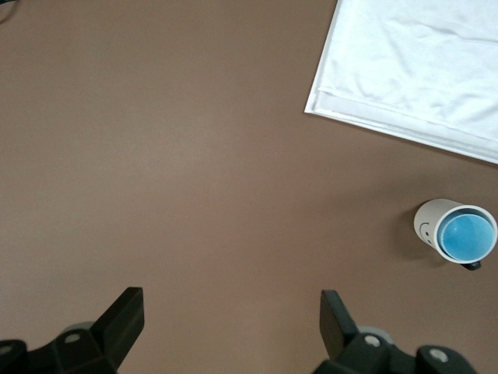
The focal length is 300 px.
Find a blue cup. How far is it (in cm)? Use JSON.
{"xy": [465, 234], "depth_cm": 48.4}
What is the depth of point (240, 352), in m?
0.629
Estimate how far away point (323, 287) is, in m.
0.593
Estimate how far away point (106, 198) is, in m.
0.606
